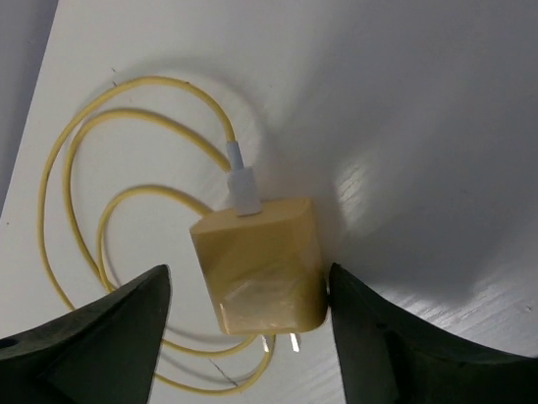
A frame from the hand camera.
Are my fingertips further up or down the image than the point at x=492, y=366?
up
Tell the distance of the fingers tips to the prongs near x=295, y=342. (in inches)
1.7
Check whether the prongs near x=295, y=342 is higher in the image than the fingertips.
no
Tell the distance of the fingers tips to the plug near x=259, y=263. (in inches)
1.0
